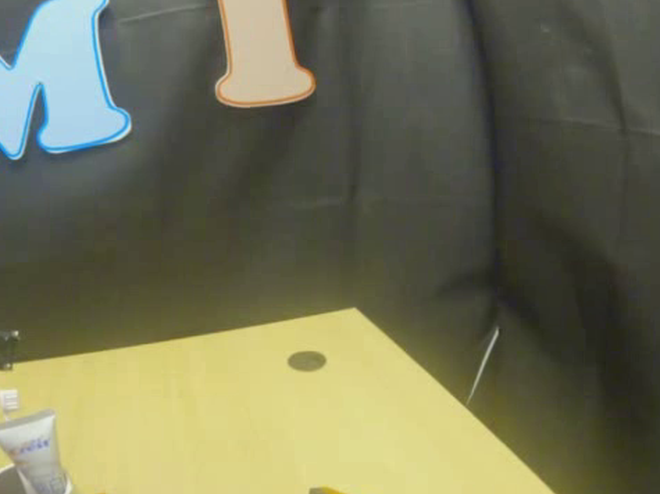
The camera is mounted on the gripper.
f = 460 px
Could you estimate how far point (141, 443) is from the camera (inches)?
~15.7 in
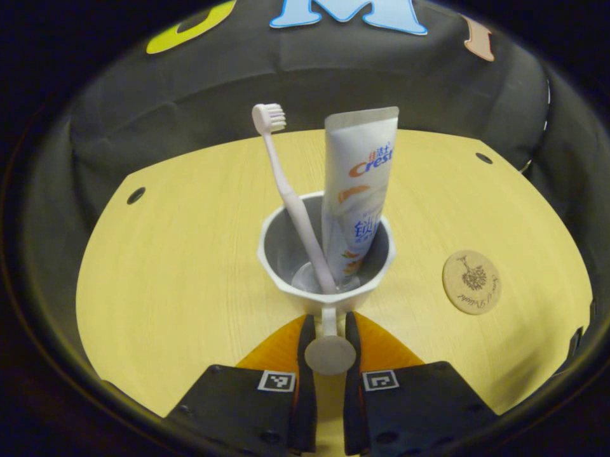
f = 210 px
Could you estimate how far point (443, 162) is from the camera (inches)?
~14.1 in
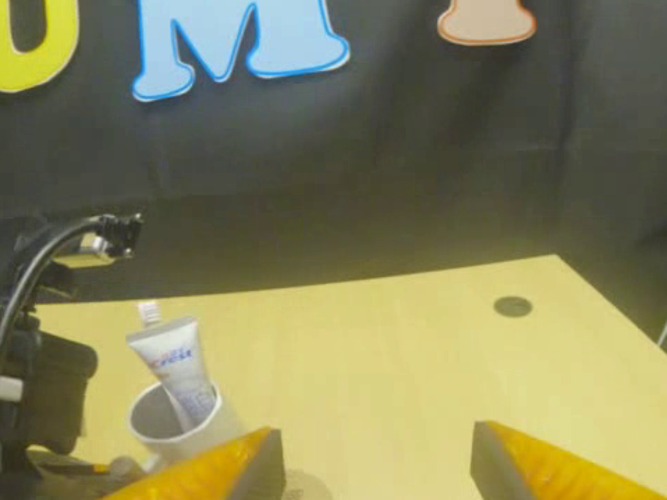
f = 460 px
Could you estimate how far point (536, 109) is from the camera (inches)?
~22.8 in
